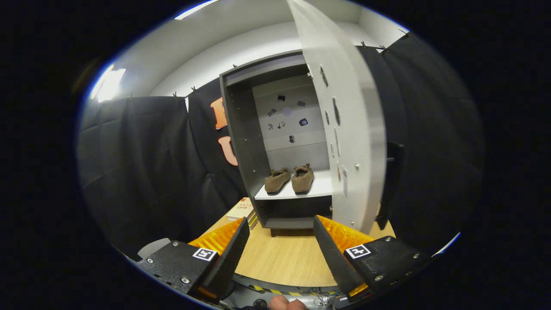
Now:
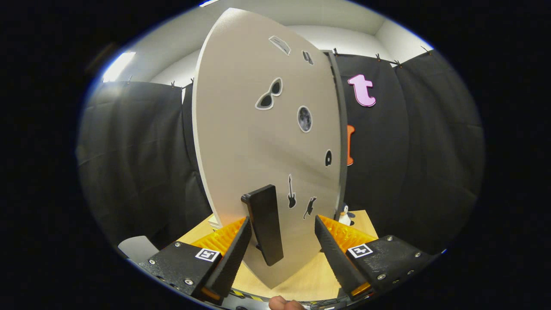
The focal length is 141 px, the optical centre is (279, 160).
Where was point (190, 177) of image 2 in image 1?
[205, 179]
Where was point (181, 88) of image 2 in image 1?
[184, 98]
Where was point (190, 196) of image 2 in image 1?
[207, 197]
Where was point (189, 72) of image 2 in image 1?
[188, 82]
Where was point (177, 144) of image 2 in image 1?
[189, 151]
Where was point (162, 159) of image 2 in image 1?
[177, 166]
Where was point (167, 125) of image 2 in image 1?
[177, 134]
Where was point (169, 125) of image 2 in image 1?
[179, 133]
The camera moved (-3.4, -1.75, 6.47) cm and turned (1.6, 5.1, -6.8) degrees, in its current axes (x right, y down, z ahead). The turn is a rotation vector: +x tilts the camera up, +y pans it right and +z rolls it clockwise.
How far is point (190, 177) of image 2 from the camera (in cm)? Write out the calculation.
In image 1: (205, 179)
Lens distortion: too large to triangulate
Estimated depth ≈ 97.7 cm
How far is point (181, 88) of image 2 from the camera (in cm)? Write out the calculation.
In image 1: (184, 98)
Lens distortion: too large to triangulate
Estimated depth ≈ 89.4 cm
